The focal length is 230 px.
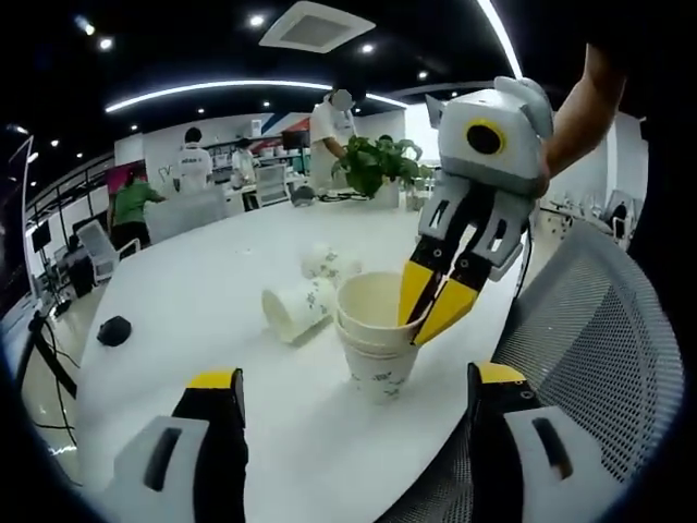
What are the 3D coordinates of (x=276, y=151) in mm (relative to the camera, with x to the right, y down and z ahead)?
(-1839, -2561, 4816)

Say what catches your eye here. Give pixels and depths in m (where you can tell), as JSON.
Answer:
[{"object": "grey mesh chair", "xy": [594, 327]}, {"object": "potted plant", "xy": [376, 169], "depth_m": 0.801}, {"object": "black mouse", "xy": [113, 330]}, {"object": "white table", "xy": [207, 272], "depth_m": 0.489}]

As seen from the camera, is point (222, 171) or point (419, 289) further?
point (222, 171)

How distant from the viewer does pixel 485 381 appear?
78 millimetres

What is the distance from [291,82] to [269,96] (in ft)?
4.086

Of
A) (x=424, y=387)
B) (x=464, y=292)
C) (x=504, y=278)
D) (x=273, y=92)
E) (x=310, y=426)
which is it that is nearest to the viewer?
(x=464, y=292)

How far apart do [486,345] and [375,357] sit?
17.9cm

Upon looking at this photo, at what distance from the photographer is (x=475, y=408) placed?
0.066 m

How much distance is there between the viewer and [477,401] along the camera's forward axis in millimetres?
68

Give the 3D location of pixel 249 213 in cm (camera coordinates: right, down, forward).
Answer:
(-54.6, -24.8, 110.9)

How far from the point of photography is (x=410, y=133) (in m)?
5.430

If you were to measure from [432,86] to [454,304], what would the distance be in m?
5.851

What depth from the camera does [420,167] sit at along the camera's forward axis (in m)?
0.811

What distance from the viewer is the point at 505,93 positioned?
0.335 feet

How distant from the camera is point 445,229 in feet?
0.499

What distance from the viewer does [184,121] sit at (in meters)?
3.234

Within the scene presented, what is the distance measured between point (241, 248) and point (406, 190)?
26.31 inches

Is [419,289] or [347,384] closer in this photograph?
[419,289]
